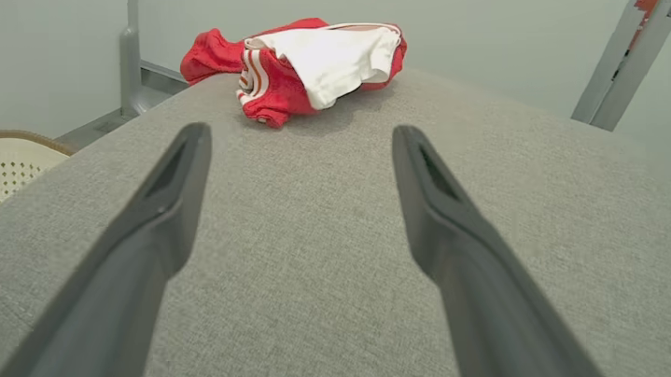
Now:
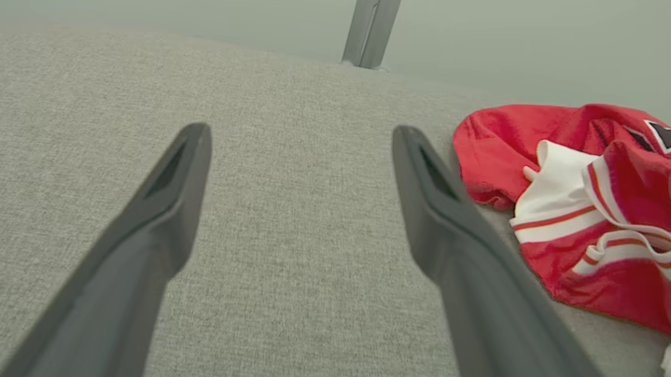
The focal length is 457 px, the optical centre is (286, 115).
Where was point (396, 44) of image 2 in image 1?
[630, 118]
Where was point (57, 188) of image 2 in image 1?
[380, 164]
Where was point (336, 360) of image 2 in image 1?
[610, 335]
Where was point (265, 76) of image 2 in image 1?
[520, 119]
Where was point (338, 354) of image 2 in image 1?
[612, 331]
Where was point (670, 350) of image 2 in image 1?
out of view
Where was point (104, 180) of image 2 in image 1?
hidden
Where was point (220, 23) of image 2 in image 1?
[449, 72]
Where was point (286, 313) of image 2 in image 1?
[566, 291]
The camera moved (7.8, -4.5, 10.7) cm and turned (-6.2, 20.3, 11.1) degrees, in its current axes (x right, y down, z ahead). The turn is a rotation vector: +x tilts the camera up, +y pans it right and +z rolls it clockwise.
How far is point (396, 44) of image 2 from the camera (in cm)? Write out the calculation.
Match in image 1: (630, 118)
Lens distortion: too large to triangulate
Depth ≈ 81.5 cm
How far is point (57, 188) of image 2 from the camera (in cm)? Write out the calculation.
Match in image 1: (380, 164)
Lens distortion: small
Without the rotation = (380, 164) rotated by (6.2, -20.3, -11.1) degrees = (220, 111)
Disparity in x = 220 - 57 = 163 px
Pixels from centre = 220 - 286 = -66 px
Depth = (focal length × move right - pixels from centre × move ahead) / disparity = (457 × 7.8 - (-66) × 10.7) / 163 = (3564.6 - (-706.2)) / 163 = 4270.8 / 163 = 26.2 cm
